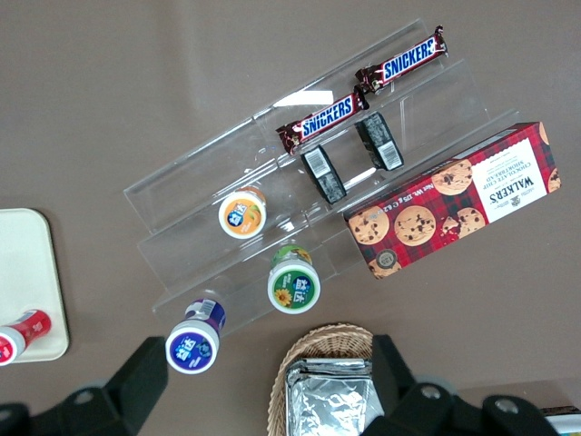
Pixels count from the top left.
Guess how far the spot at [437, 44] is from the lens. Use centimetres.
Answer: The depth is 47.9 centimetres.
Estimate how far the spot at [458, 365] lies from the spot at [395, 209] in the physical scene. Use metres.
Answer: approx 0.402 metres
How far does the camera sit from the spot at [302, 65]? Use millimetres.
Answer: It's about 544 millimetres away.
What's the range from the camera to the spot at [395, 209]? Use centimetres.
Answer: It's about 41.0 centimetres away.
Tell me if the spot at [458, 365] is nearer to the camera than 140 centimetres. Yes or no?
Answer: yes
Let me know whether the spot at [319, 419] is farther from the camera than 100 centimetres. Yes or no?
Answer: no
